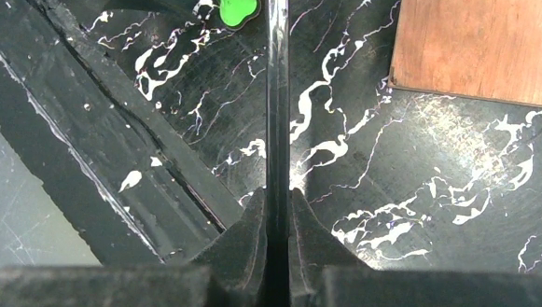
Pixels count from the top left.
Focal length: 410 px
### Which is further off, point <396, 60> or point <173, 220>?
point <173, 220>

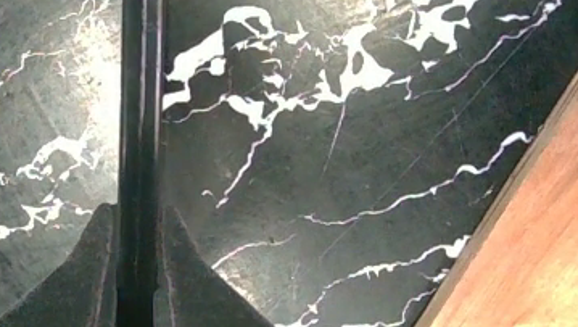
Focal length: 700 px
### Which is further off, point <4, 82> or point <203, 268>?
point <4, 82>

